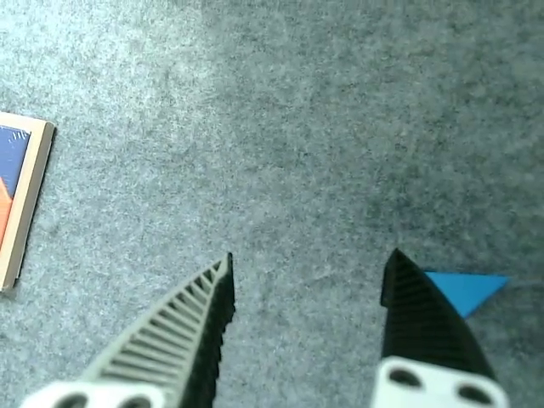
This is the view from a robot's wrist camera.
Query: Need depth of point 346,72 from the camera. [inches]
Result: That's 7.7 in.
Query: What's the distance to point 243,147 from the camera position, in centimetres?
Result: Roughly 20.2 cm.
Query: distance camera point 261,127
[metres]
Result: I'd say 0.201 m.
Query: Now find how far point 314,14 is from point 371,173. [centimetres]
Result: I'd say 8.5 cm.
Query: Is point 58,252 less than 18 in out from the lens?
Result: yes
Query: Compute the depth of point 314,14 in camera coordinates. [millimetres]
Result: It's about 195 mm away.
